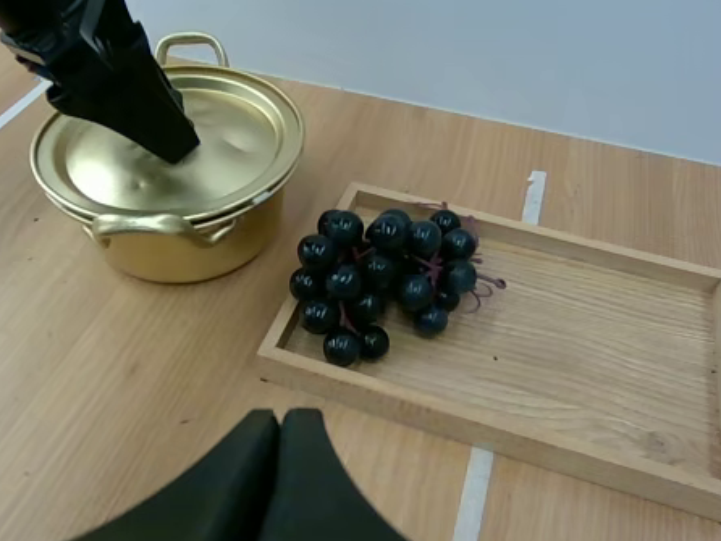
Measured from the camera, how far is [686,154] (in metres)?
0.519

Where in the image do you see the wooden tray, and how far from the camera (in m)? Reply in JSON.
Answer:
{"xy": [594, 360], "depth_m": 0.372}

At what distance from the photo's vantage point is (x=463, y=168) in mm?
505

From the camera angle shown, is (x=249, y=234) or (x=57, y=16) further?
(x=249, y=234)

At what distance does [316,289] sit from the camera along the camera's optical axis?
0.350 metres

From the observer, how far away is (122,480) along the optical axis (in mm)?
324

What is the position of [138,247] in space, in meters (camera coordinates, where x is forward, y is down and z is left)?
(0.375, -0.014, 0.134)

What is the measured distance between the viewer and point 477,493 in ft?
1.063

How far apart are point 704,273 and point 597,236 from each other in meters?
0.078

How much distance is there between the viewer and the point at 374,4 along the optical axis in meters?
0.509

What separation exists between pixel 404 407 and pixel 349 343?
4.6cm

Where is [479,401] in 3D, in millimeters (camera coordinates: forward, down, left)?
(351, 73, -66)

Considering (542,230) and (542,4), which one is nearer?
(542,230)

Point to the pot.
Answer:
(165, 238)

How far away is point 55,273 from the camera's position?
0.417 metres

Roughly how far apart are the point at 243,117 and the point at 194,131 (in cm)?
5.2

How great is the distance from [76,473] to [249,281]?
0.510 ft

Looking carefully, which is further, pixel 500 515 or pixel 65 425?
pixel 65 425

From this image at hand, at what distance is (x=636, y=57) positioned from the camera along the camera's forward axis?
1.560 ft
